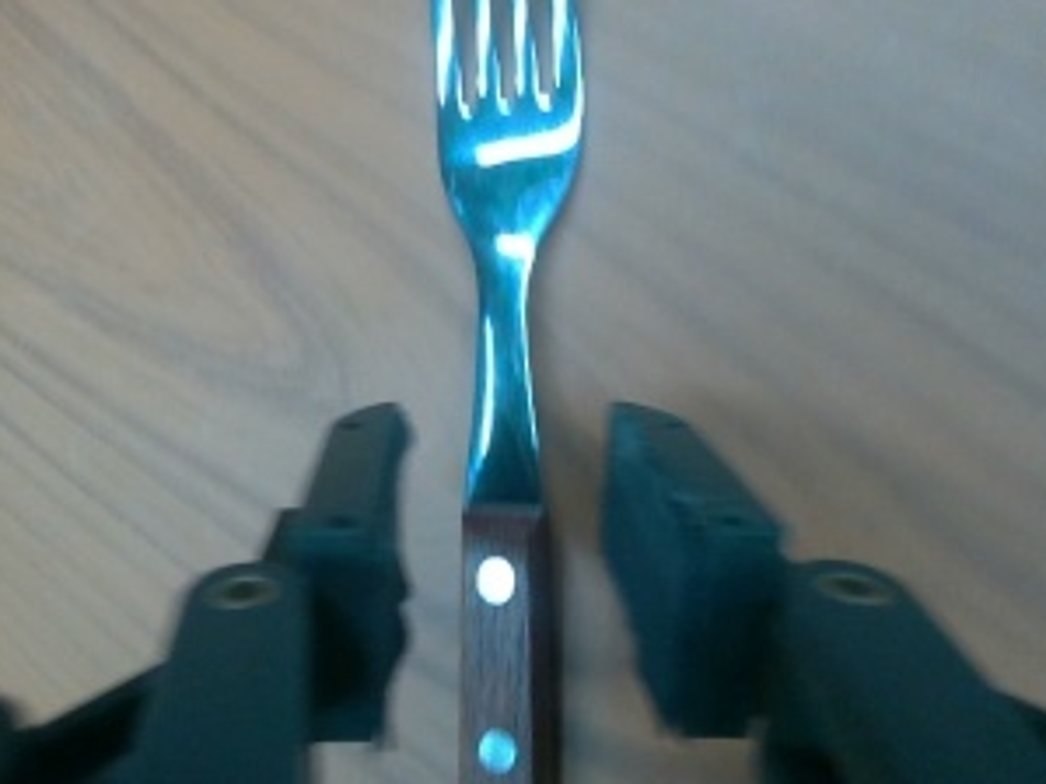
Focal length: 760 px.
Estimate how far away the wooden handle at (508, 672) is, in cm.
10.0
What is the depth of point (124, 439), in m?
0.152
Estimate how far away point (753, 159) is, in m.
0.115
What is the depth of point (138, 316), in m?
0.150
